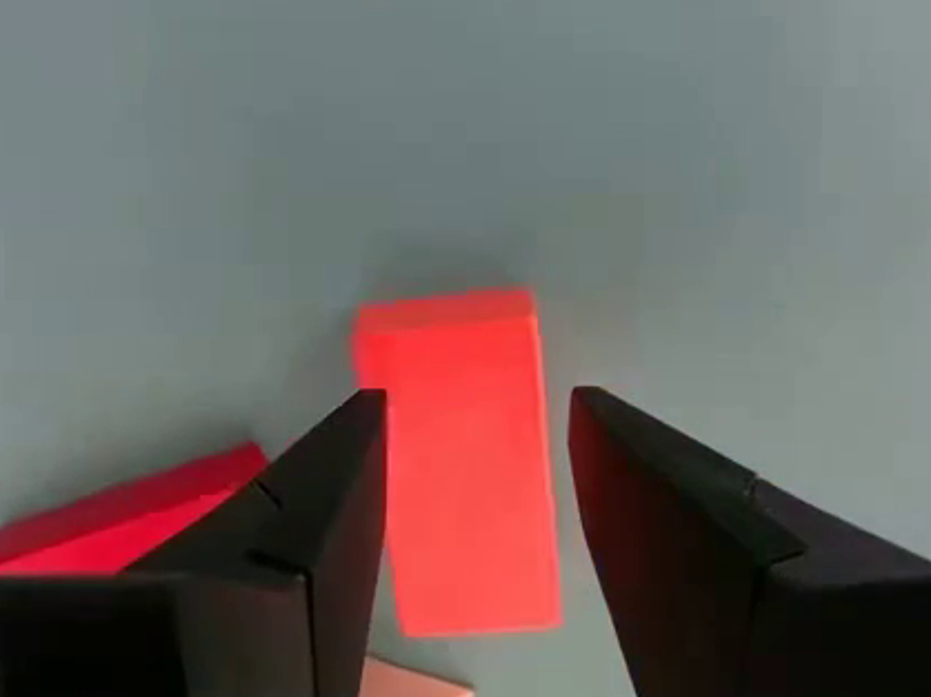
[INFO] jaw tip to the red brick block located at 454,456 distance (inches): 0.6
